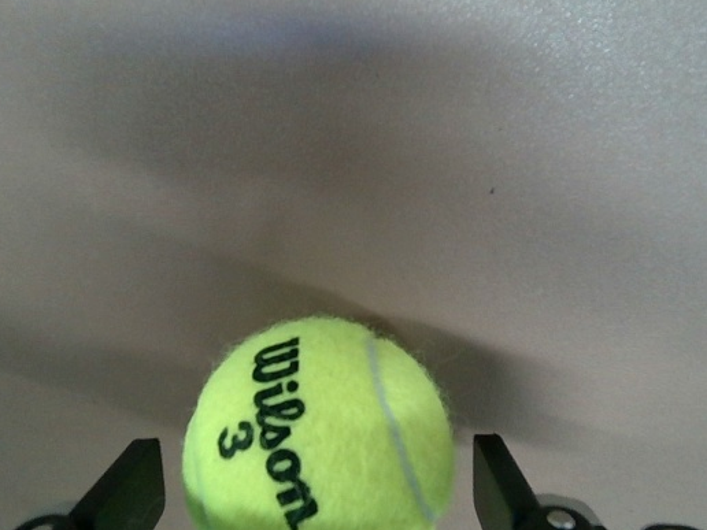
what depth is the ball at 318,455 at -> 10.7 cm
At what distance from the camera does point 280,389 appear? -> 11.5 cm
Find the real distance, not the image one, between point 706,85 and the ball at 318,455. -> 12.1 cm
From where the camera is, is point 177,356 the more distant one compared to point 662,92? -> yes
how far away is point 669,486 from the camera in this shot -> 16.3 cm
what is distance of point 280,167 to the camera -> 14.2 cm
